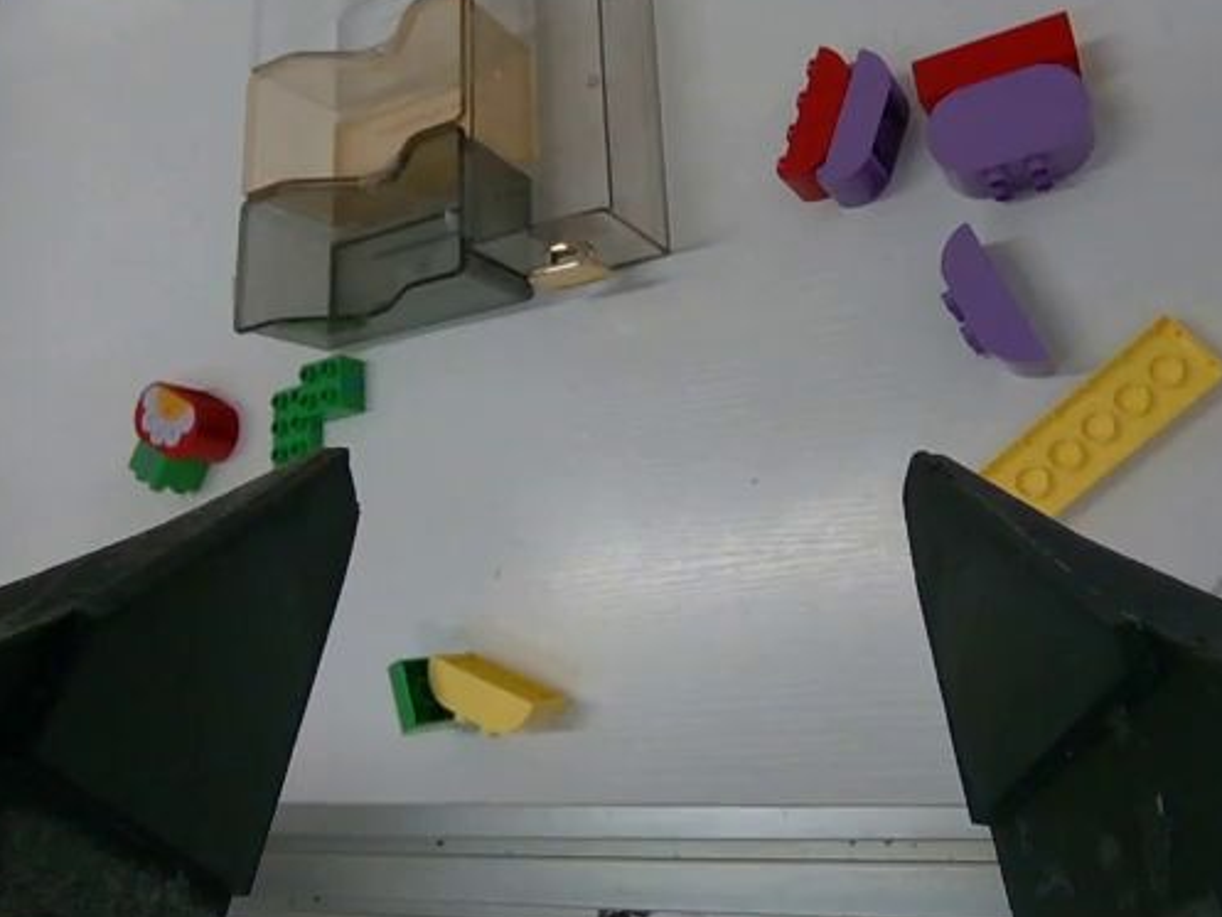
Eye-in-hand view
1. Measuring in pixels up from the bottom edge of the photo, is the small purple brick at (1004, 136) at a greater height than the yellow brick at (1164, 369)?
yes
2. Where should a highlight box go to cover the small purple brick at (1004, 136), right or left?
right
